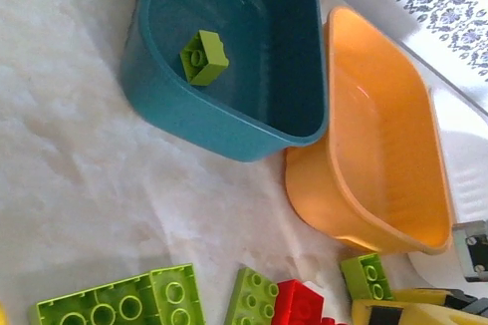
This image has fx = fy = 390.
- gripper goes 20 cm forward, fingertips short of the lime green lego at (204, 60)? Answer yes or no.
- yes
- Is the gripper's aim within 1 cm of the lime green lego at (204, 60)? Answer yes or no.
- no
